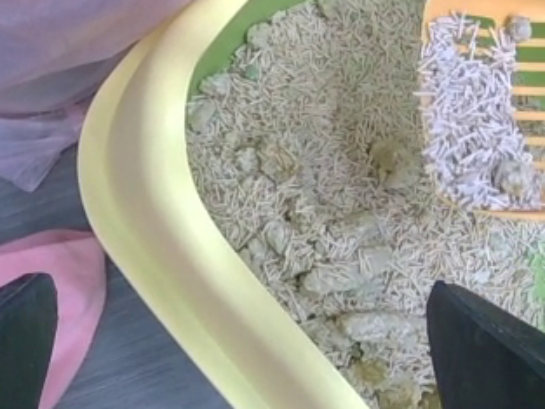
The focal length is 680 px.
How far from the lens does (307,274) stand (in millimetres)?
354

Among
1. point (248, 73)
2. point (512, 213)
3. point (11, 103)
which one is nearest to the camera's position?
point (512, 213)

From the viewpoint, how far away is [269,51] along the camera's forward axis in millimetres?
381

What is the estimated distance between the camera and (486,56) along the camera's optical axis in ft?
0.939

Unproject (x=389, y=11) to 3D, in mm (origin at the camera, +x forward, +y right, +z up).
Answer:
(407, 69, 114)

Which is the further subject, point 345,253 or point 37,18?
point 345,253

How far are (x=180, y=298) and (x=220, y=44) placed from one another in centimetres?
15.1

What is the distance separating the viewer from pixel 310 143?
0.374 metres

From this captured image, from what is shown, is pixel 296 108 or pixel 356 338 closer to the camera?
pixel 356 338

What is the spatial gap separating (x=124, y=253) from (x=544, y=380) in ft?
0.731

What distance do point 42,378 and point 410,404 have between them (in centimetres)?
26.8

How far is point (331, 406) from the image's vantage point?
236 millimetres

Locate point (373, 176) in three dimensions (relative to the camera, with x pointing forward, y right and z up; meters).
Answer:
(0.382, 0.056, 0.015)

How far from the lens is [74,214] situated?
37.3 cm

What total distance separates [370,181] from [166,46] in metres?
0.172

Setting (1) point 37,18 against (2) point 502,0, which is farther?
(2) point 502,0

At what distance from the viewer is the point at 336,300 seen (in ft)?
1.170

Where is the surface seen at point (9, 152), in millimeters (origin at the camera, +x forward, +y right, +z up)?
(353, -138, 27)

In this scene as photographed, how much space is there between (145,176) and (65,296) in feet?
0.470

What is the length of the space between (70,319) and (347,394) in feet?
0.574

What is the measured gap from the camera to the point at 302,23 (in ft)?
1.285

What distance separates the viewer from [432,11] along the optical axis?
0.288m

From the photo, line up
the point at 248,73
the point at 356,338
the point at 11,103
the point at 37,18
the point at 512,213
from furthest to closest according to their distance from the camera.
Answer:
1. the point at 248,73
2. the point at 356,338
3. the point at 11,103
4. the point at 512,213
5. the point at 37,18
